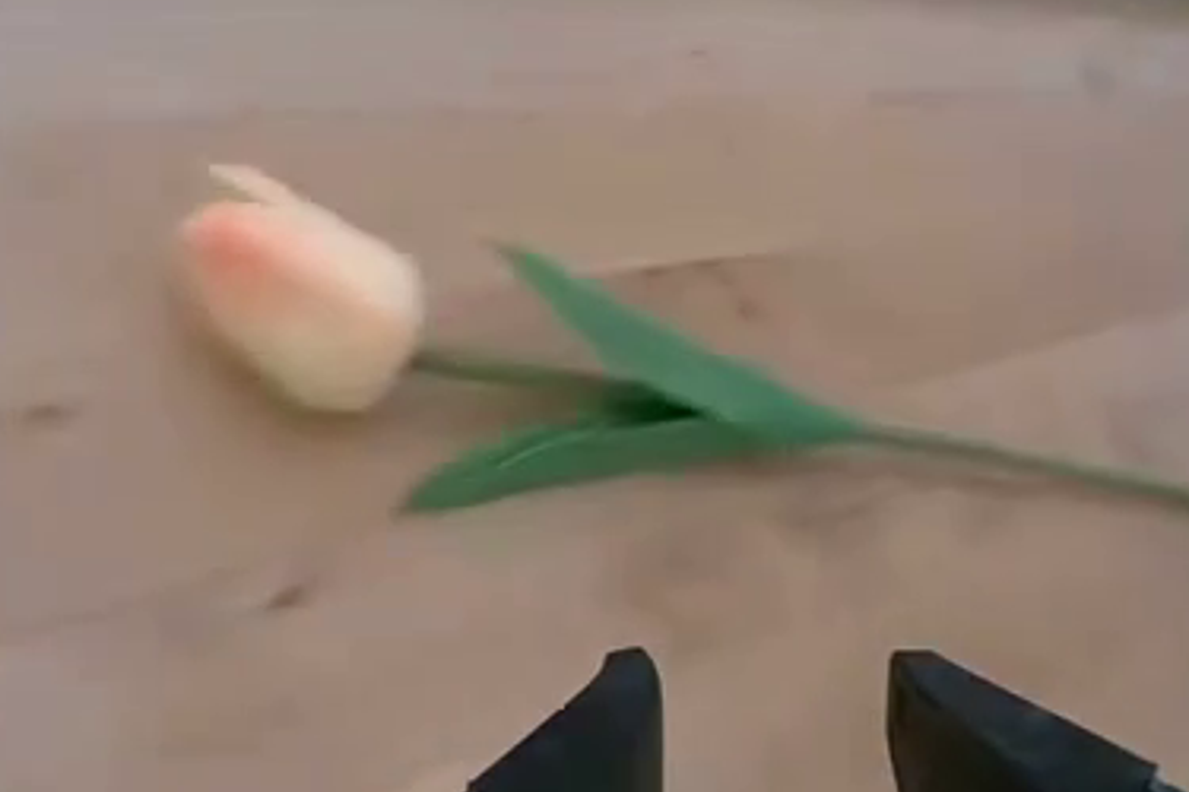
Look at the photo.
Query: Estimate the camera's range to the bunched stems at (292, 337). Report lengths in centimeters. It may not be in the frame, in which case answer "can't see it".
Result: can't see it
